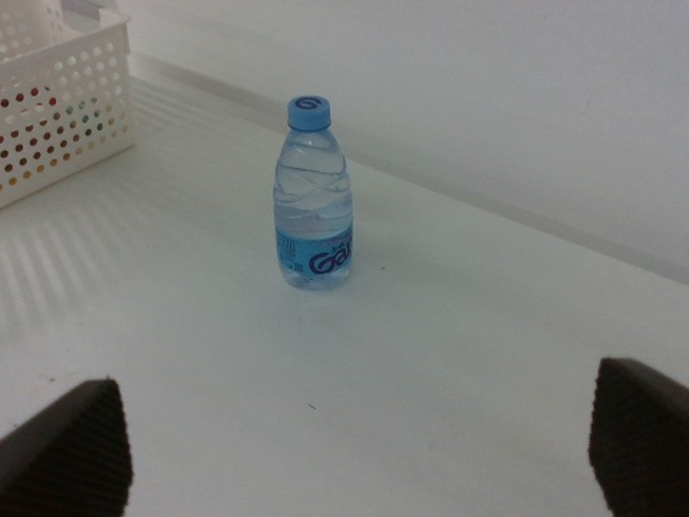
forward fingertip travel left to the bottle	15.6 inches.
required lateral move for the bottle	Left.
